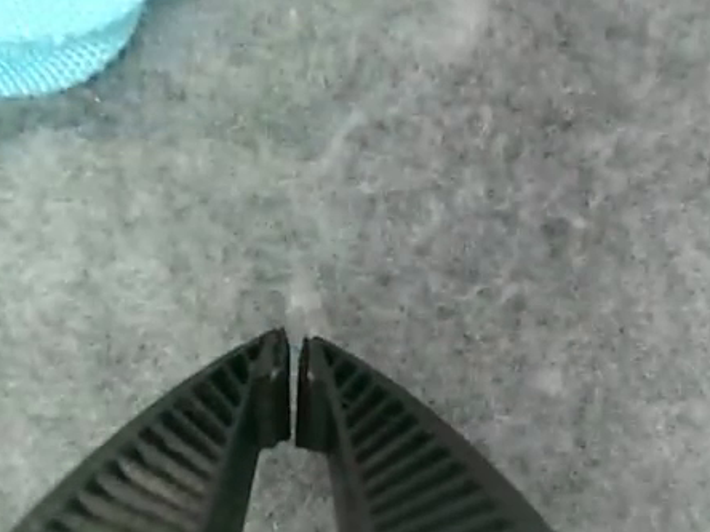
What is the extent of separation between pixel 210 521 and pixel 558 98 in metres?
0.103

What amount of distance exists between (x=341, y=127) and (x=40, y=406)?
0.247ft

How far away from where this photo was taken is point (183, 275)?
0.134m

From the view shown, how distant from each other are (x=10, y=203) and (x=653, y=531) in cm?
13.6

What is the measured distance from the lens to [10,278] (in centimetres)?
13.0

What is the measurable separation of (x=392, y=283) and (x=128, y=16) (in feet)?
0.222

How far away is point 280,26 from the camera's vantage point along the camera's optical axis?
0.138 meters

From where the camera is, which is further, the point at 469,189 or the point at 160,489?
the point at 469,189

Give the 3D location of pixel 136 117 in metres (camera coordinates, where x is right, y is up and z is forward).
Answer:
(-0.041, 0.028, 0.134)

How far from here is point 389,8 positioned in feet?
0.462

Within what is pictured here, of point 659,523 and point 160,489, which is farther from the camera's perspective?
point 659,523

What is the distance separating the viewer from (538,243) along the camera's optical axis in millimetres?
142

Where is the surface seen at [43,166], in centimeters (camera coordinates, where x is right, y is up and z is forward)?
(-5.7, 1.8, 13.1)

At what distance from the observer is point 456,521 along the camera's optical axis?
88mm

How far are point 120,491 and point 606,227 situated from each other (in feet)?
0.335

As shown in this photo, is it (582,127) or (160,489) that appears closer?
(160,489)

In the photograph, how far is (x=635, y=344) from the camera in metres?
0.144

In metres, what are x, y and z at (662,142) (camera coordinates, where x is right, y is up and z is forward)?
(0.063, 0.025, 0.147)

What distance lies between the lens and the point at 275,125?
137mm

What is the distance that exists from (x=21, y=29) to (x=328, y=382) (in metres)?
0.075

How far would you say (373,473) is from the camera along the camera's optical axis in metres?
0.097
